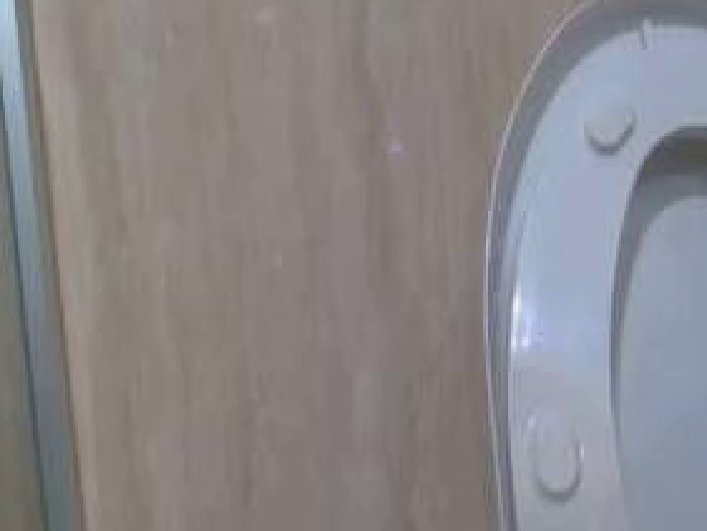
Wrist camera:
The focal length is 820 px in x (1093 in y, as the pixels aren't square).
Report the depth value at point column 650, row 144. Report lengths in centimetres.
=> About 62.1 centimetres from the camera.
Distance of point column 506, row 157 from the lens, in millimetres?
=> Point column 506, row 157 sits about 633 millimetres away.
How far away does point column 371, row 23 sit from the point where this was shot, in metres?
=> 0.908 metres.
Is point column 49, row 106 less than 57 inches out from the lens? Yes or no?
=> yes
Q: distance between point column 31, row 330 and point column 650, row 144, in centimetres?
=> roughly 62.4 centimetres
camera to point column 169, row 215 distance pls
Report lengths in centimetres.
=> Close to 90.1 centimetres.
